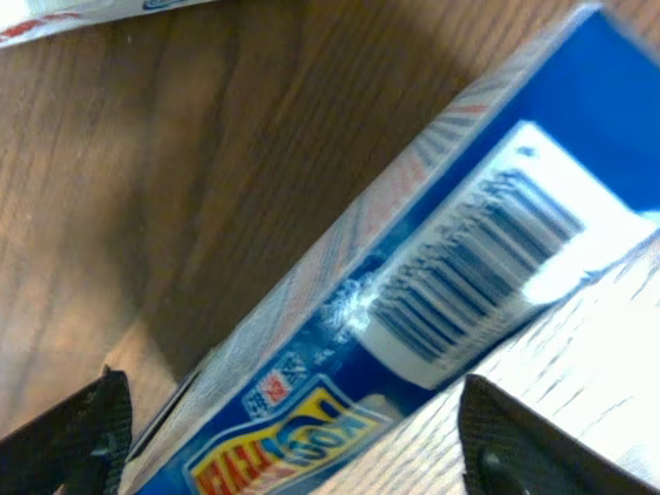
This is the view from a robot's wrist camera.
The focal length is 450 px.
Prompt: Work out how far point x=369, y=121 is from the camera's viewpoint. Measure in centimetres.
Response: Looks like 15.3 cm.

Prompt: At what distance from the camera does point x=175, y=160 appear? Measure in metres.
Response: It's 0.164 m away.

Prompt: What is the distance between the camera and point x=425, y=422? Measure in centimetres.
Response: That's 18.9 cm.

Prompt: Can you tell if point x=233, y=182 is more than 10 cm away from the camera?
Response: yes

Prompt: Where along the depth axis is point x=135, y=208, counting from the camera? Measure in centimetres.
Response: Approximately 17.1 cm.

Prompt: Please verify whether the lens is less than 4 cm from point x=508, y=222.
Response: no

